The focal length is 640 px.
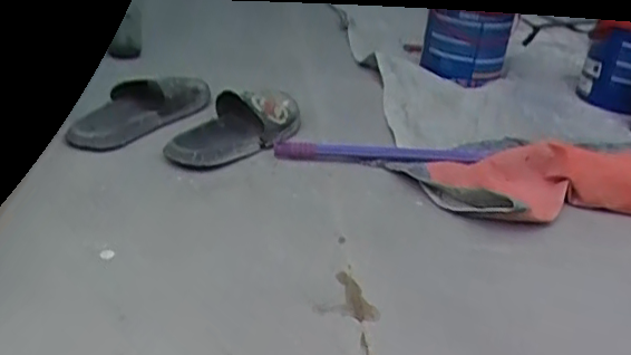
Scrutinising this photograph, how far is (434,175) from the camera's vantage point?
88.1cm

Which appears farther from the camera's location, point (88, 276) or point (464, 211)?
point (464, 211)

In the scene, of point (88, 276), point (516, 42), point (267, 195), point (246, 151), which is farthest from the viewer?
point (516, 42)

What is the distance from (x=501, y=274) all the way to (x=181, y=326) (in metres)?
0.40

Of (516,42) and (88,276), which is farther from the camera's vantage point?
(516,42)

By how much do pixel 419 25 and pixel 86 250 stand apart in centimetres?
70.4

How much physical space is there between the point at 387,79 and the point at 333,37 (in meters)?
0.20

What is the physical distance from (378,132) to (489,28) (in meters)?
0.26

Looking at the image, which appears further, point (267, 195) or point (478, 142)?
point (478, 142)

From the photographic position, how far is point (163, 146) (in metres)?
0.92

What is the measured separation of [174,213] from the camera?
0.79 metres

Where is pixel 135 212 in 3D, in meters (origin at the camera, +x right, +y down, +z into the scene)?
(-0.221, 0.043, 0.788)

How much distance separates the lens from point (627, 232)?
34.89 inches

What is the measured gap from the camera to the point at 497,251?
0.80 m

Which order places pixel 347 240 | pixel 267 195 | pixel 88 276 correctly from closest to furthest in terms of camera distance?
1. pixel 88 276
2. pixel 347 240
3. pixel 267 195

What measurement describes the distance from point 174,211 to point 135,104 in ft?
0.77

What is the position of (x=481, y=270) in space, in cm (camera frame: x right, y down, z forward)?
(20.1, 11.3, 78.1)

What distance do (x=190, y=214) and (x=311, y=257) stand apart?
16.7 centimetres

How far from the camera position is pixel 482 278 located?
774mm

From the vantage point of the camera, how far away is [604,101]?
1.12 meters

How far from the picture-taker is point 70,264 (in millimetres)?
684

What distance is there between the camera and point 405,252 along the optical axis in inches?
30.00

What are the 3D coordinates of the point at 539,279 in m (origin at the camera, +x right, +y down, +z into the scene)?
(0.277, 0.127, 0.799)
